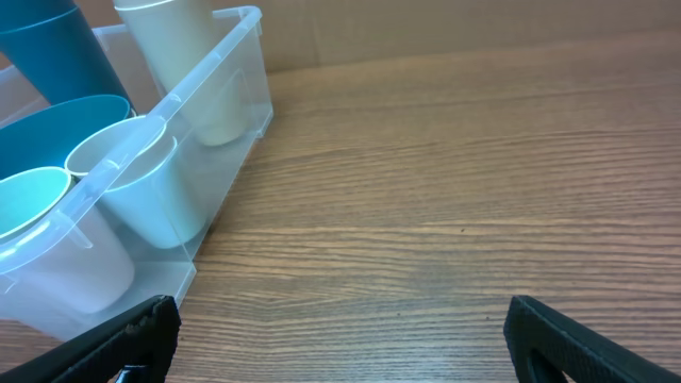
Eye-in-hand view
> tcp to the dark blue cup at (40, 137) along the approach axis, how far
Around 29.4 cm forward.
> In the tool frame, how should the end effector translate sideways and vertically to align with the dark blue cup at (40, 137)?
It's 33.0 cm left and 3.3 cm down in the gripper's frame.
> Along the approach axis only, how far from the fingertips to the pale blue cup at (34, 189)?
Approx. 15.6 cm.
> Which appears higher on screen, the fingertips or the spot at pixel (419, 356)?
In the frame, the fingertips appear higher than the spot at pixel (419, 356).
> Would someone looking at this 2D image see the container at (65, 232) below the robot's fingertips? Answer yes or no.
No.
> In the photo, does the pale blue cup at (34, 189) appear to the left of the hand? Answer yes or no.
Yes
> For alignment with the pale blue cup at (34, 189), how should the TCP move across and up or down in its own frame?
The alignment correction needed for the pale blue cup at (34, 189) in gripper coordinates is 22.4 cm left and 3.3 cm down.
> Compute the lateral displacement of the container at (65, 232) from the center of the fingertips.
Should be 13.4 cm left.
